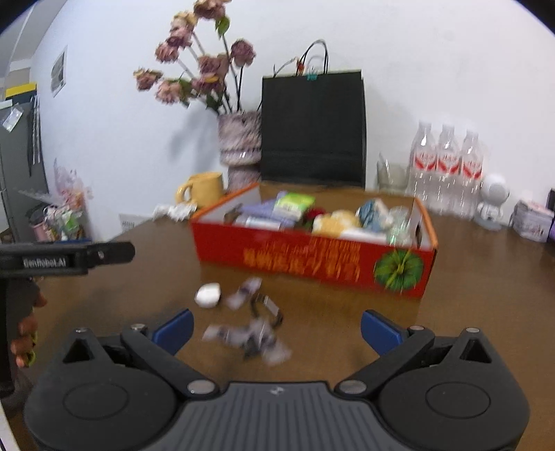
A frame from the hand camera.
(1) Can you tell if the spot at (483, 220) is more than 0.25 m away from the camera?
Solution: Yes
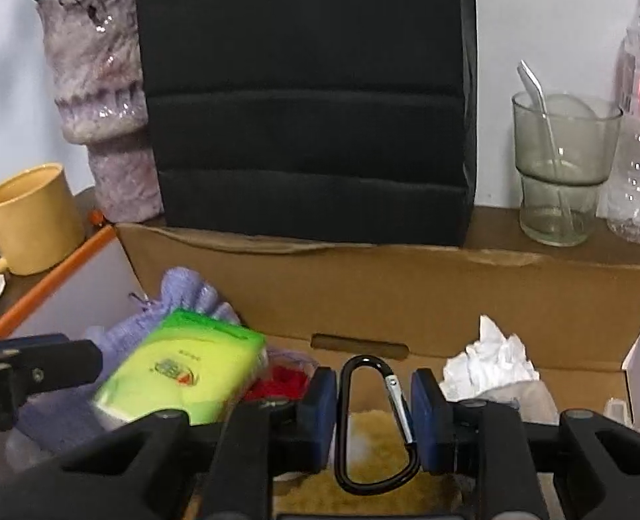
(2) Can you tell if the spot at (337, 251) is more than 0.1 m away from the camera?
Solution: Yes
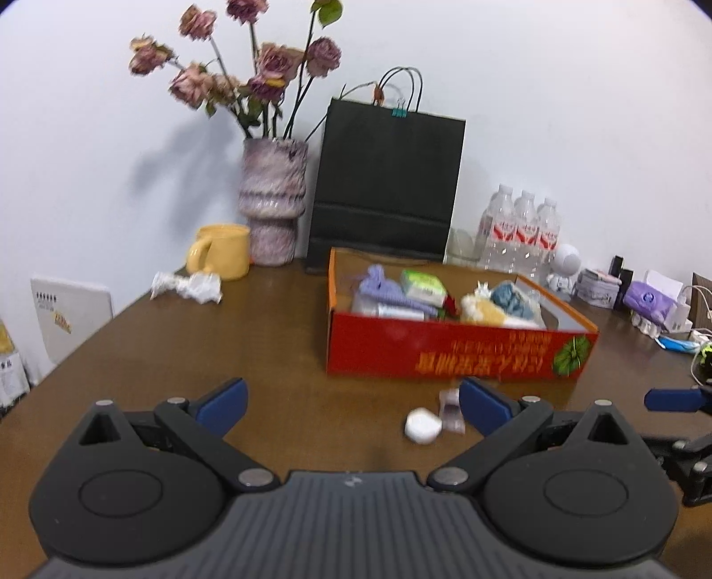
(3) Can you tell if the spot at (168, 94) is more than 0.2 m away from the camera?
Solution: Yes
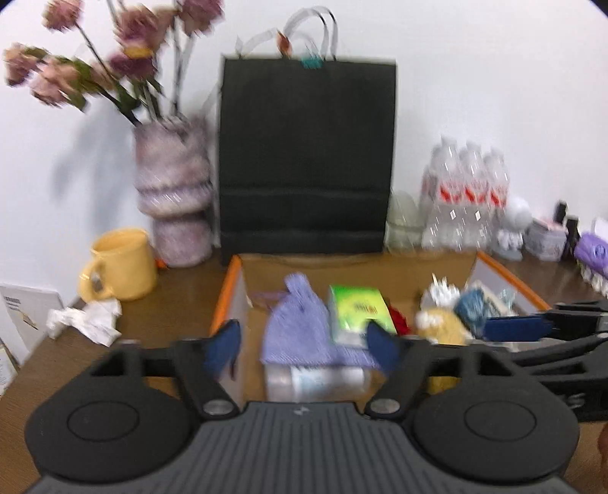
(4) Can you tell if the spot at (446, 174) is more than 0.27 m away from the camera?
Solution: Yes
